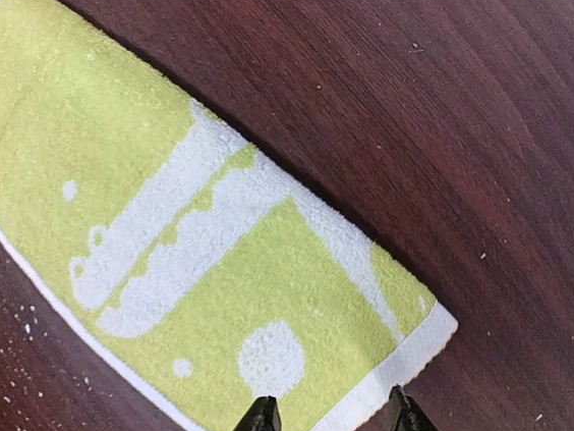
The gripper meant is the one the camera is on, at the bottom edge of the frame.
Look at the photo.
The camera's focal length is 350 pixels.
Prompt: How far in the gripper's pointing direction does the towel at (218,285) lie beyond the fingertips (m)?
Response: 0.055 m

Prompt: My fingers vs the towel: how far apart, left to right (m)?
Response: Left by 0.048 m

